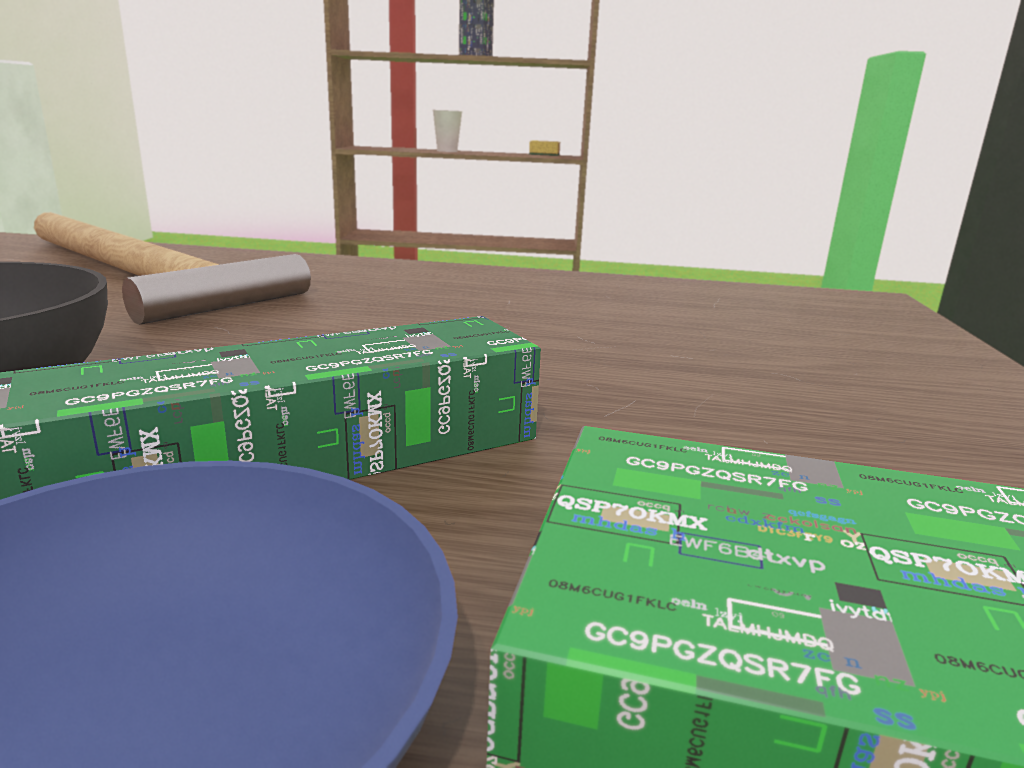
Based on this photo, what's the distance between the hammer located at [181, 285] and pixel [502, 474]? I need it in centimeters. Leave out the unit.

25.9

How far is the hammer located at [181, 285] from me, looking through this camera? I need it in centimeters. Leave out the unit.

41.0

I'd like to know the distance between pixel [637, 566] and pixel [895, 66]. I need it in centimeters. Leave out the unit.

142.8

